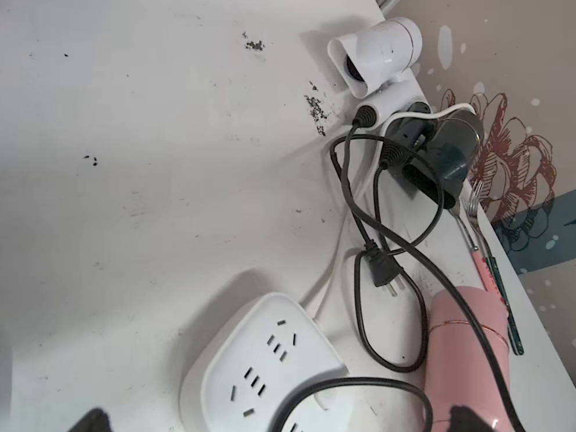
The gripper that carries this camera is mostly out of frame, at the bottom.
### How much reach is still needed along the approach axis to get level with the white power strip in mm? Just the number.
114

### how far left-right is the white power strip relative to the hand
Answer in mm. Just the number. Use signs: + is left.
4

